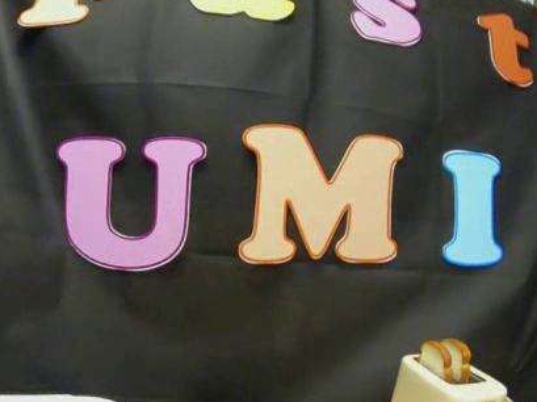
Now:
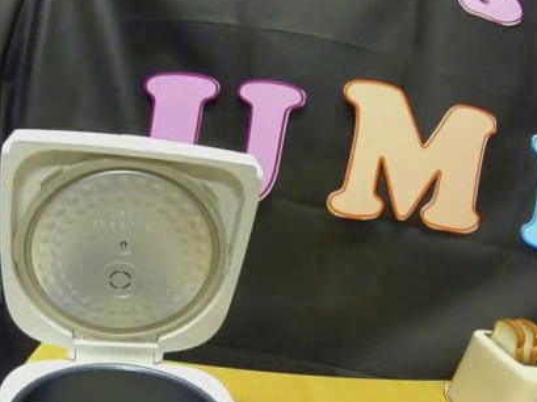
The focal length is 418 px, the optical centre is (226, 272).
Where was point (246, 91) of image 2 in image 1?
[150, 149]
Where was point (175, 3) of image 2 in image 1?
[79, 65]
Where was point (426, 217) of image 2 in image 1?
[341, 252]
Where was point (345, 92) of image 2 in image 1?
[245, 139]
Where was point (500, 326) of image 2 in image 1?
[426, 348]
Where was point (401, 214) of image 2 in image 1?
[314, 253]
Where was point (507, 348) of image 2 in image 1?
[435, 370]
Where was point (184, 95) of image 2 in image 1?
[93, 159]
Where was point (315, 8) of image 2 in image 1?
[211, 56]
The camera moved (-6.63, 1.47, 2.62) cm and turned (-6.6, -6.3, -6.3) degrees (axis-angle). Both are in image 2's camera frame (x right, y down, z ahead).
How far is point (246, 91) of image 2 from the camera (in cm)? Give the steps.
In image 1: (150, 149)
Lens distortion: too large to triangulate
Depth by eye ≈ 69.3 cm
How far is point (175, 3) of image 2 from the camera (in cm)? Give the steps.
In image 1: (79, 65)
Lens distortion: too large to triangulate
Depth by eye ≈ 64.9 cm
